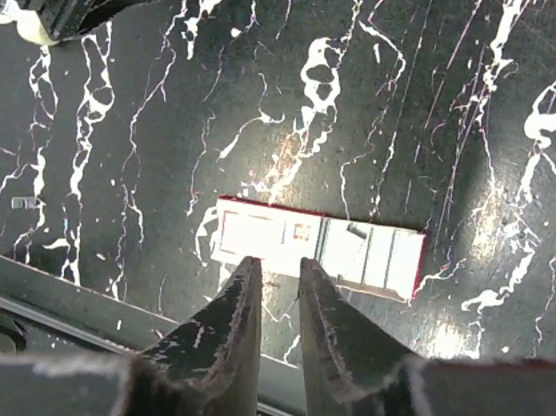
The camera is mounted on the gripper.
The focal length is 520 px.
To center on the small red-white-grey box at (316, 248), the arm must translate right.
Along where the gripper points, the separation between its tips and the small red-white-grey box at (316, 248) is 0.101 m.
